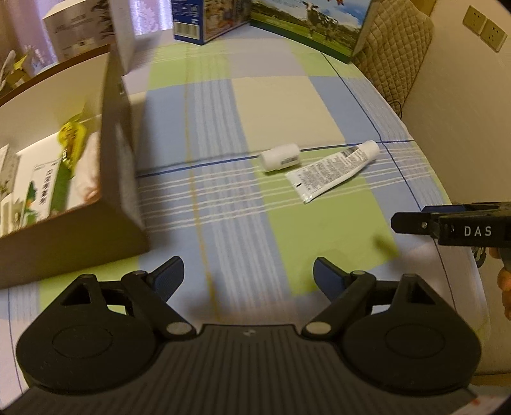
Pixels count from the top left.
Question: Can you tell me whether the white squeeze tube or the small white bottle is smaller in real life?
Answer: small white bottle

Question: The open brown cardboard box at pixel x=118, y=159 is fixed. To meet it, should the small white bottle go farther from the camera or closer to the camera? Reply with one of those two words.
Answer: closer

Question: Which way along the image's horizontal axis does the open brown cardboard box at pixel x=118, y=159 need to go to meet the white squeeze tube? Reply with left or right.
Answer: right

